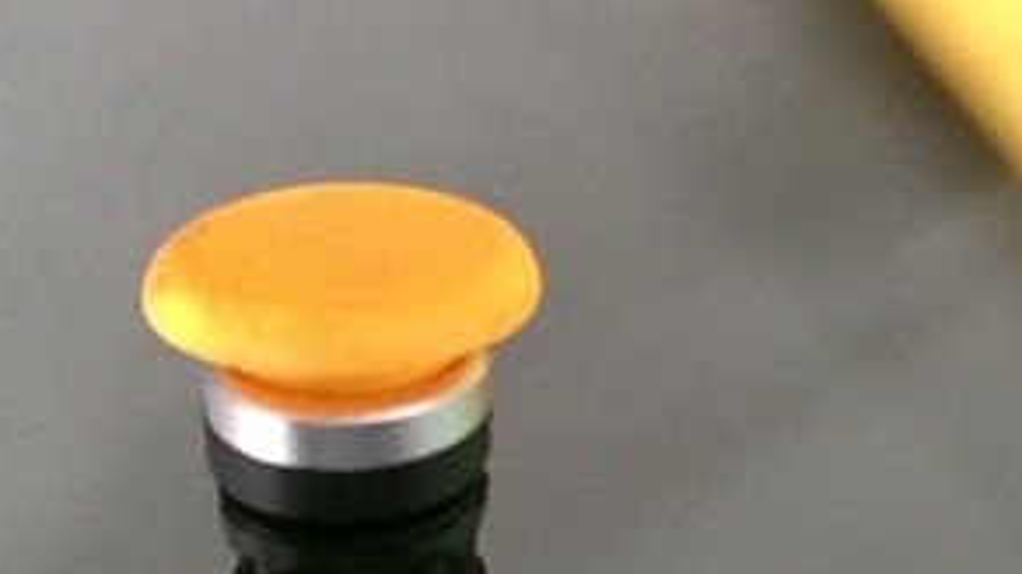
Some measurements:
What's the grasp width for the orange-yellow-capped button at 344,299? Report lengths in cm. Return JSON.
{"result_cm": 3.8}
Work out how far the orange-yellow-capped button at 344,299 is from the camera's viewpoint. Report lengths in cm. Return JSON.
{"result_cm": 12.7}
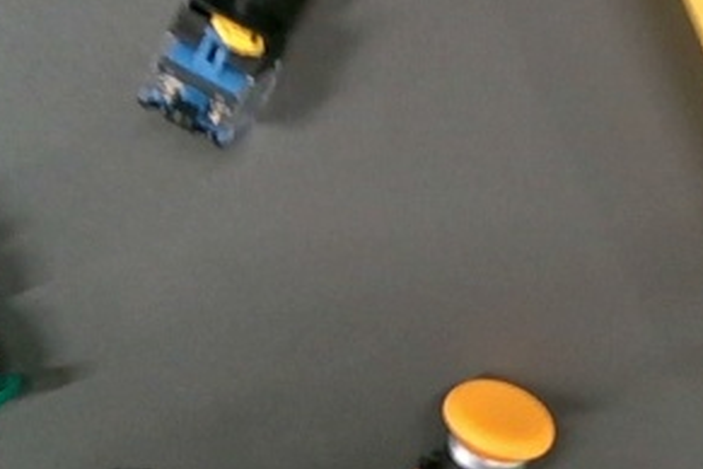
Work out how far the orange-yellow-capped button at 498,421 is from the camera's viewpoint. Report lengths in cm. Return JSON.
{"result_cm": 31.7}
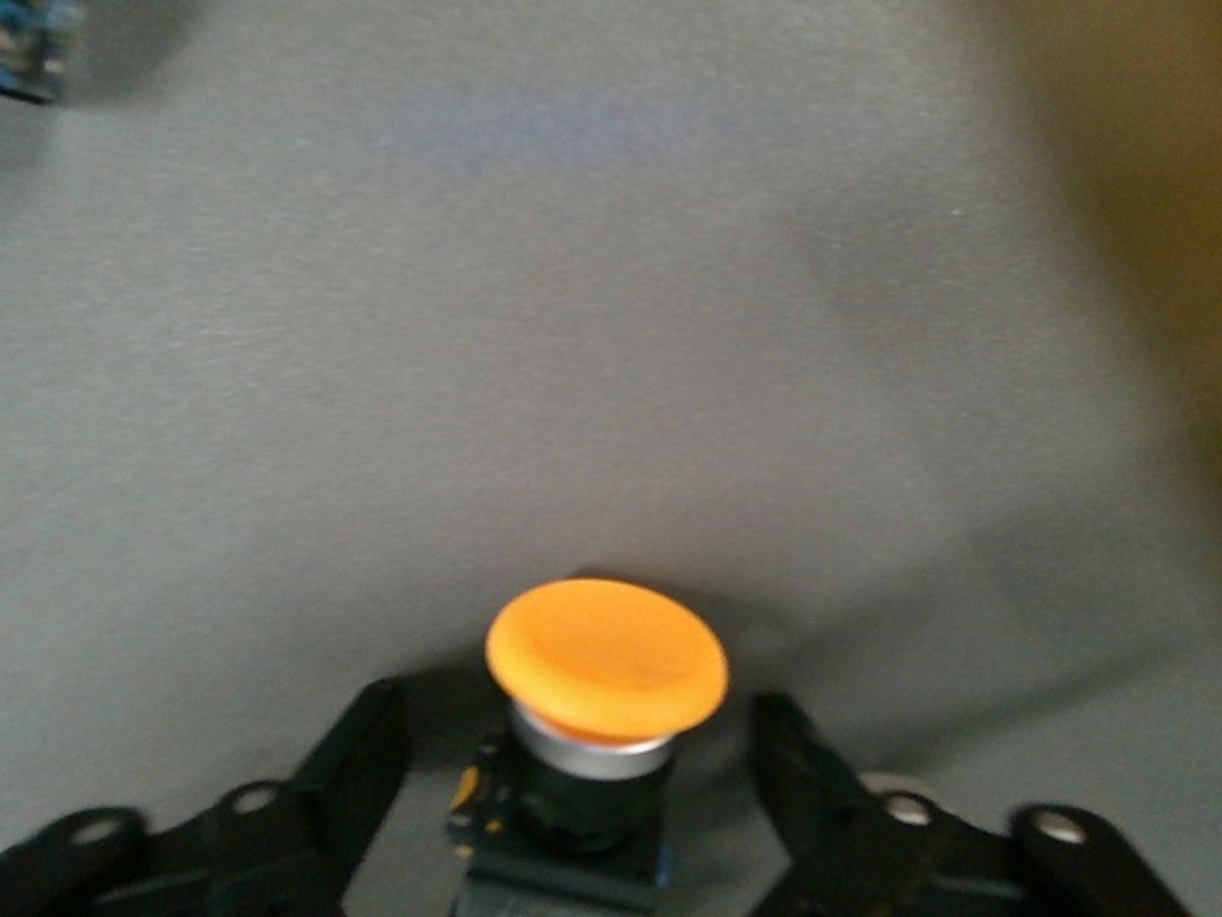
Work out how far the orange-yellow-capped button at 608,660 is from the camera's viewpoint. Report lengths in cm. Return JSON.
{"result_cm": 11.9}
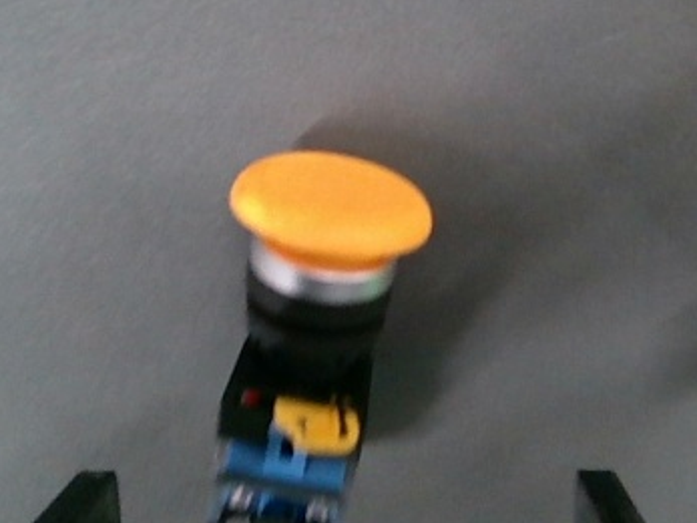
Work out how far the yellow button at 340,212 is from the camera's viewpoint. Report lengths in cm. Return JSON.
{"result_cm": 14.4}
